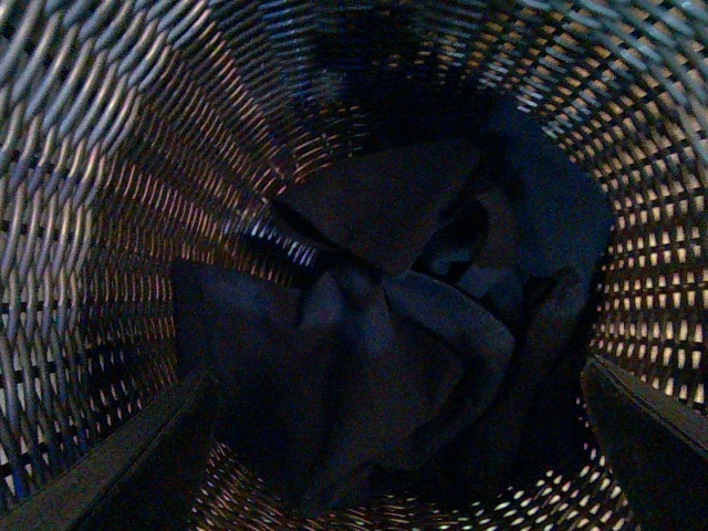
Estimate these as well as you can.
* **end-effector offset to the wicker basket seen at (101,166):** left by 5.4 inches; up by 0.2 inches; forward by 5.6 inches
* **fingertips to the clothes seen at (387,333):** 6.8 inches
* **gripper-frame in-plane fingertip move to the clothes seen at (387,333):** right by 0.5 inches; down by 4.0 inches
